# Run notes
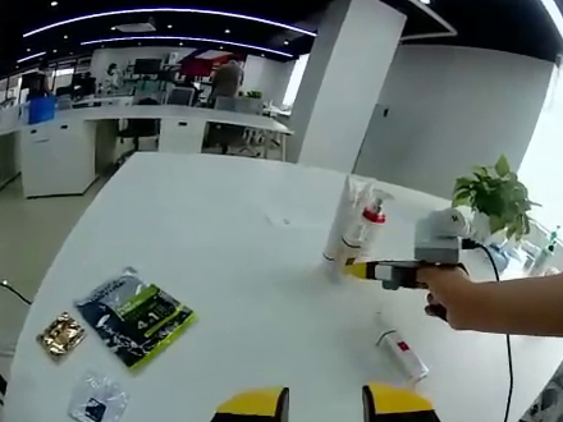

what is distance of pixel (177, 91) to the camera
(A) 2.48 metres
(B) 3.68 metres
(B)
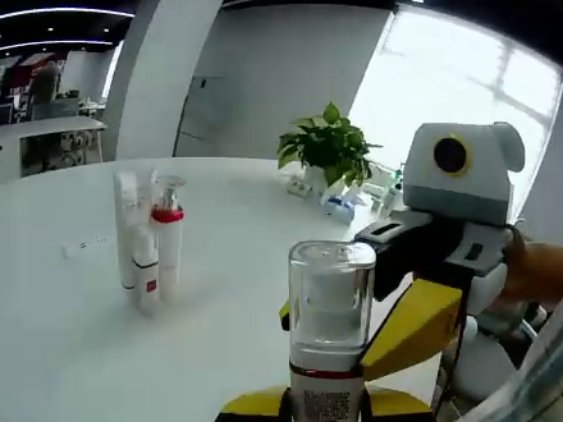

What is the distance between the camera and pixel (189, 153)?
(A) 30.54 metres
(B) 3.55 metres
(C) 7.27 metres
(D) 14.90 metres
(B)
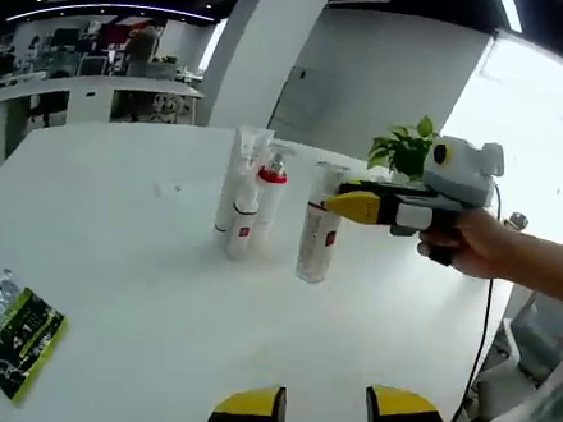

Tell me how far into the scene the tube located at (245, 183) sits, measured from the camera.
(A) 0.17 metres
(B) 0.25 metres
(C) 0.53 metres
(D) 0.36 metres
(D)
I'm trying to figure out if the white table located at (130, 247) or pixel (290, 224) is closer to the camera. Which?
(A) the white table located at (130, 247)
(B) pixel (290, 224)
(A)
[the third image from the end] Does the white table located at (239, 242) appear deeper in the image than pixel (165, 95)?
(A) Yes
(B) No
(B)
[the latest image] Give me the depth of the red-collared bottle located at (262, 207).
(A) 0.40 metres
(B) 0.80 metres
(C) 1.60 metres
(A)
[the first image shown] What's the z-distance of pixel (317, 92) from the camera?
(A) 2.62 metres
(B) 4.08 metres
(A)
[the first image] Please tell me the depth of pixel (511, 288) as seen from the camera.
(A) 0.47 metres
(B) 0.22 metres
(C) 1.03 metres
(B)
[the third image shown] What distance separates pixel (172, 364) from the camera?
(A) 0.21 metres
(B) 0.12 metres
(A)
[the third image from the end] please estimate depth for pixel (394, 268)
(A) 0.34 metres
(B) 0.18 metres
(A)
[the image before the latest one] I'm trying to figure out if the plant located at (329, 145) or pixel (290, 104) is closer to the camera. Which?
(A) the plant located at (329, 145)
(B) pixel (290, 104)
(A)
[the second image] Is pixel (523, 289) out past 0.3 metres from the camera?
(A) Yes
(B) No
(B)
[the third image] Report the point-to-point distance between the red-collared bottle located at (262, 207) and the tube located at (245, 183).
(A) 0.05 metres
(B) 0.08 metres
(A)
